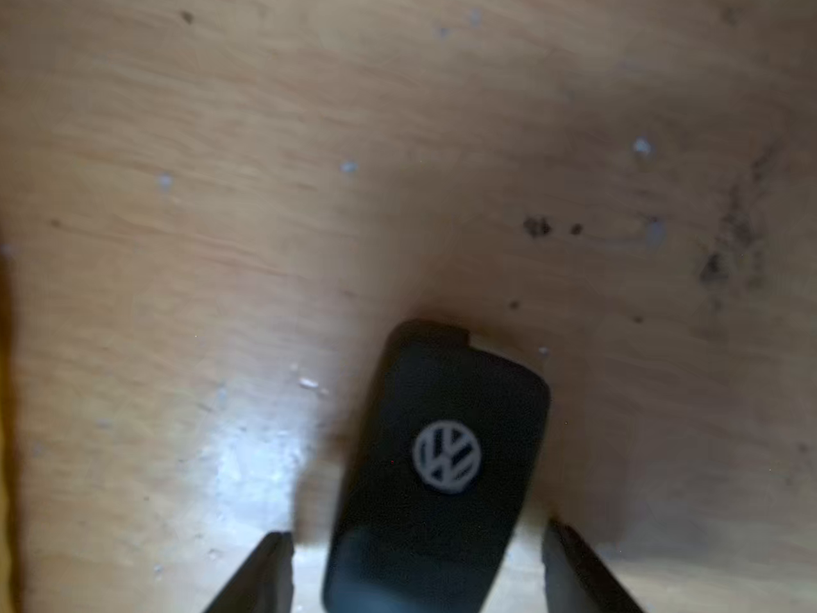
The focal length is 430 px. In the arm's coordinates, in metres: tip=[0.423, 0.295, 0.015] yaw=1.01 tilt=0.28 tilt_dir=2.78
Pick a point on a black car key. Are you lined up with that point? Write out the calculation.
Black car key: at (441, 479)
Going straight down, the gripper lands at: (409, 552)
Gap right in the picture: about 0.006 m
Gap up in the picture: about 0.025 m
Picture right, in the arm's axes = (cos(yaw), sin(yaw)) = (cos(1.01), sin(1.01)) = (0.532, 0.847)
Picture up, in the arm's axes = (-sin(yaw), cos(yaw)) = (-0.847, 0.532)
Move = gap right * picture right + gap up * picture up = 0.006 * (0.532, 0.847) + 0.025 * (-0.847, 0.532) = (-0.018, 0.018) m
New position = tip + move = (0.423, 0.295) + (-0.018, 0.018) = (0.405, 0.313) m
Distance to move = sqrt((-0.018)^2 + 0.018^2) = 0.025 m
Lined up (within 0.02 m)? 0.025 >= 0.02, so no
